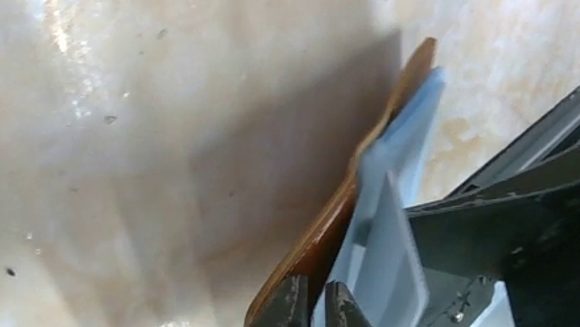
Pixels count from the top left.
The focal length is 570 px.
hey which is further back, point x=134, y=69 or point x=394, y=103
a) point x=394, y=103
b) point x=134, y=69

a) point x=394, y=103

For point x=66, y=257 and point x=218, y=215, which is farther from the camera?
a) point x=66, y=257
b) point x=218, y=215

b) point x=218, y=215

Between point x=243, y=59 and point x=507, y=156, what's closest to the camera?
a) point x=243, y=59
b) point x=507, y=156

a) point x=243, y=59

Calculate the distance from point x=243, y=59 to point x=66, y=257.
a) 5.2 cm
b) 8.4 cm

b) 8.4 cm

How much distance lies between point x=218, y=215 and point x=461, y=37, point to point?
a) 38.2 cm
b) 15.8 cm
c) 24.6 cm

b) 15.8 cm

